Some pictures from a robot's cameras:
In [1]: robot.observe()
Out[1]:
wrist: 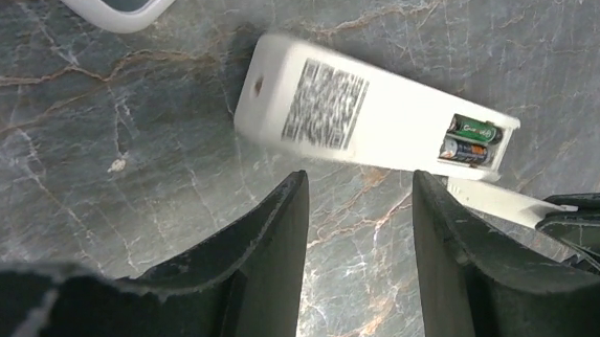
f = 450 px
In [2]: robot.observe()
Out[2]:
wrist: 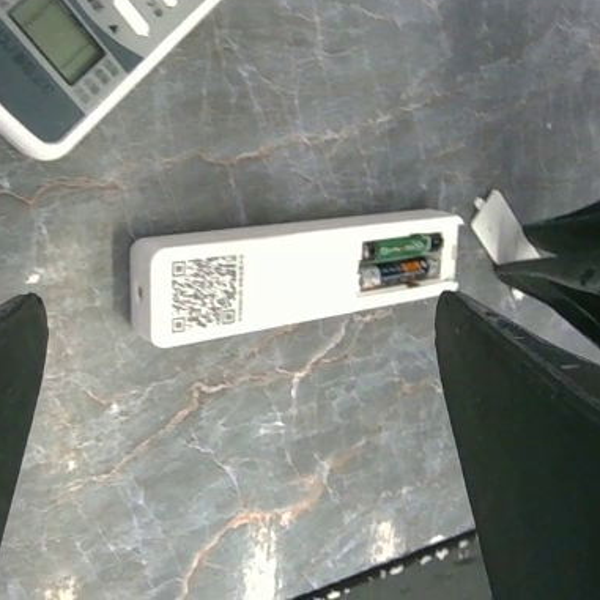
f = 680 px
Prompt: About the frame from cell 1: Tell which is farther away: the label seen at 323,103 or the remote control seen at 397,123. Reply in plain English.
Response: The more distant is the remote control.

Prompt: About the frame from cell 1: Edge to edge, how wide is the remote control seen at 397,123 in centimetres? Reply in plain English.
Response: Looks like 3 cm.

